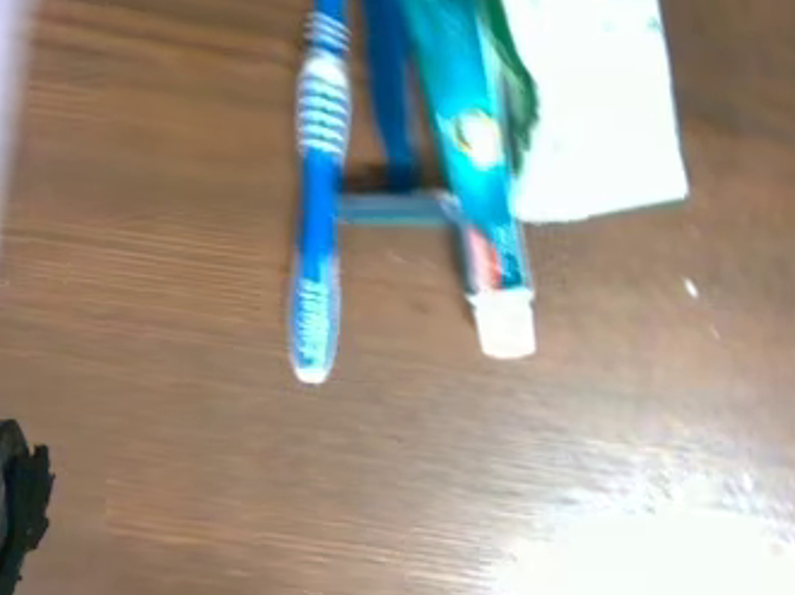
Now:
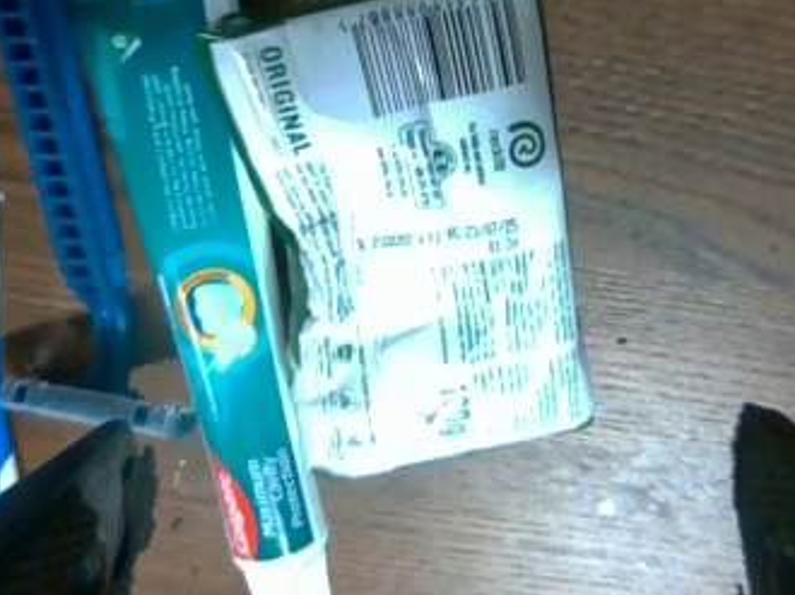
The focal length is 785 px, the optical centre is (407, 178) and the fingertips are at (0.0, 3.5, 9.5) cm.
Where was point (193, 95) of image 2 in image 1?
[462, 19]
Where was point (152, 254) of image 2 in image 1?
[439, 104]
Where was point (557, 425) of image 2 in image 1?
[667, 196]
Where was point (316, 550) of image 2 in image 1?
[527, 288]
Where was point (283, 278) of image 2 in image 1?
[509, 112]
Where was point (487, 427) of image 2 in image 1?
[629, 186]
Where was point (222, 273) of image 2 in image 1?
[476, 110]
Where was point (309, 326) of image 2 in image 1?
[535, 124]
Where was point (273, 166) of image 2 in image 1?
[522, 33]
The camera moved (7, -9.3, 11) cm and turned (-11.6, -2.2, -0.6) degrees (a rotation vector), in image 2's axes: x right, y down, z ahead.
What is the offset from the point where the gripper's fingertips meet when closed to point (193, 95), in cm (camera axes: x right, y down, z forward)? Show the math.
Same point in image 1: (462, 19)
Lens distortion: small
Corrected for the turn = (462, 19) rotated by (11.6, 2.2, 0.6) degrees = (500, -156)
Disparity in x = 500 - 193 = 307 px
Pixels from centre = 500 - 407 = 93 px
Depth = (focal length × move right - pixels from centre × move ahead) / disparity = (785 × 7 - 93 × 11) / 307 = (5495 - 1023) / 307 = 4472 / 307 = 14.6 cm
Right of the camera = (x - centre x) × depth / focal length = (193 - 407) × 14.6 / 785 = -4.0 cm
Down from the camera = (y - centre y) × depth / focal length = (95 - 178) × 14.6 / 785 = -1.5 cm
From the fingertips = (right, down, depth) - fingertips = (-4.0, -1.5, 14.6) - (0.0, 3.5, 9.5) = (-4.0, -5.0, 5.1) cm
Between the fingers? no
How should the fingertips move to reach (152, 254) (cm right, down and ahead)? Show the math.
Same point in image 1: (439, 104)
Lens distortion: small
Corrected for the turn = (439, 104) rotated by (11.6, 2.2, 0.6) degrees = (473, -62)
Disparity in x = 473 - 152 = 321 px
Pixels from centre = 473 - 407 = 66 px
Depth = (focal length × move right - pixels from centre × move ahead) / disparity = (785 × 7 - 66 × 11) / 321 = (5495 - 726) / 321 = 4769 / 321 = 14.9 cm
Right of the camera = (x - centre x) × depth / focal length = (152 - 407) × 14.9 / 785 = -4.8 cm
Down from the camera = (y - centre y) × depth / focal length = (254 - 178) × 14.9 / 785 = 1.4 cm
From the fingertips = (right, down, depth) - fingertips = (-4.8, 1.4, 14.9) - (0.0, 3.5, 9.5) = (-4.8, -2.1, 5.4) cm
Between the fingers? no
